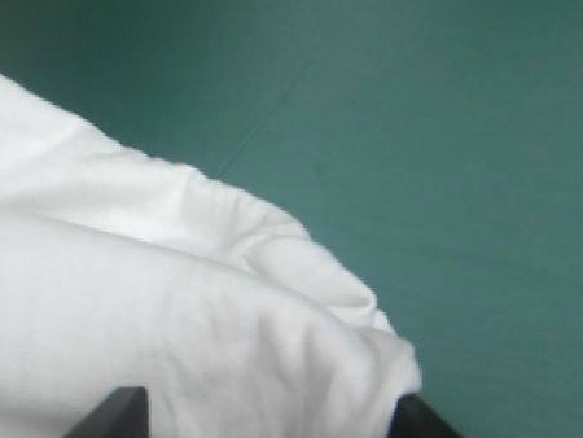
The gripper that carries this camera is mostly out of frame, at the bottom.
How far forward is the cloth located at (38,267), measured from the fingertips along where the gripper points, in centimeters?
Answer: 1.0 centimeters
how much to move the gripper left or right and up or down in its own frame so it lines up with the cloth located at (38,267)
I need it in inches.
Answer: Left: 1.7 inches and up: 1.2 inches
